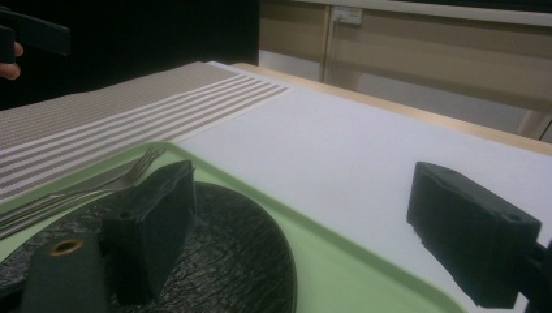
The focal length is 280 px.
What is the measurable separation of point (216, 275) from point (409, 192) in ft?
0.728

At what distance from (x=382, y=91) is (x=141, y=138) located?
1.534 metres

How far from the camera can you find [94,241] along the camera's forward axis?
6.1cm

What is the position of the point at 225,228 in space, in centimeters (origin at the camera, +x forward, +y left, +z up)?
(24.3, 4.3, -6.2)

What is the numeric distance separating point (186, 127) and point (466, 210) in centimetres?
39.0

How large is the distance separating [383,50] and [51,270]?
1.711m

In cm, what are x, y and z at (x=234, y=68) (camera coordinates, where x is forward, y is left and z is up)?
(63.8, 9.1, 19.8)

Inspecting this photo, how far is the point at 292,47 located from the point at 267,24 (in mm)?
231

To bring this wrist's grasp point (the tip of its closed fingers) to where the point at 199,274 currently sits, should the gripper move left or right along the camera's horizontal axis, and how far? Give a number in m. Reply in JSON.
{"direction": "left", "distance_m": 0.066}

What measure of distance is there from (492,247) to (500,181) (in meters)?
0.342

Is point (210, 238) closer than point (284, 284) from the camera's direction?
No

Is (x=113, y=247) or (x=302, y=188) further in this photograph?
(x=302, y=188)

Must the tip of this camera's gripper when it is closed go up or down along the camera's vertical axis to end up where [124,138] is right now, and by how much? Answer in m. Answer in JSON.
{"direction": "up", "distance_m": 0.030}

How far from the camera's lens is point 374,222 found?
274 mm

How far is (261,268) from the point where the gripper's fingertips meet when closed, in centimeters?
12.7

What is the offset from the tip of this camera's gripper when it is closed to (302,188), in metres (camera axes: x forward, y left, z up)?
(0.199, -0.021, -0.029)

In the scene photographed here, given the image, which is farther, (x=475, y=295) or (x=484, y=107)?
(x=484, y=107)

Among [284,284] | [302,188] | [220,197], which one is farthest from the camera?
[302,188]

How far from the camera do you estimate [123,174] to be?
31.8 centimetres

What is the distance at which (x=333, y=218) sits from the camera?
0.906 feet

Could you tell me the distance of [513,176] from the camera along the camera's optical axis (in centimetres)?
34.2

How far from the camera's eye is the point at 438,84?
146.7 centimetres

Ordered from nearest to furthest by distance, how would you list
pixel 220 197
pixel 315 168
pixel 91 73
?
pixel 220 197 → pixel 315 168 → pixel 91 73

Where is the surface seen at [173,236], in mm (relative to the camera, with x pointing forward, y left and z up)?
(78, 28, -22)

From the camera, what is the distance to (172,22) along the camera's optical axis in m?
0.681

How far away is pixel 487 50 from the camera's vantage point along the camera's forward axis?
1.299m

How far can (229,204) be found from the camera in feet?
0.865
